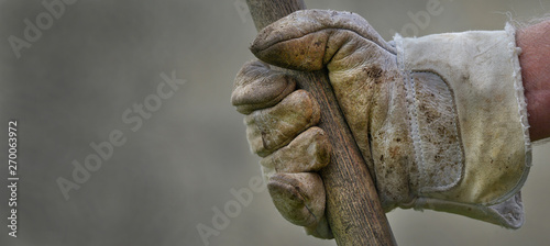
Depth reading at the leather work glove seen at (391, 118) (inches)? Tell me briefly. Around 20.4 inches.
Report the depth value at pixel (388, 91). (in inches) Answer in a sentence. I'd say 20.4 inches.
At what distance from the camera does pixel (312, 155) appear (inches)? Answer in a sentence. I'd say 20.3 inches.
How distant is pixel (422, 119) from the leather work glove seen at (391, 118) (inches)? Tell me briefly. Roughly 0.8 inches.
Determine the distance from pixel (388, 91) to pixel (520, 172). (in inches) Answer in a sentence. My estimate is 3.7 inches.
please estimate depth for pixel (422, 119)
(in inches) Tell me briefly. Roughly 20.3 inches.
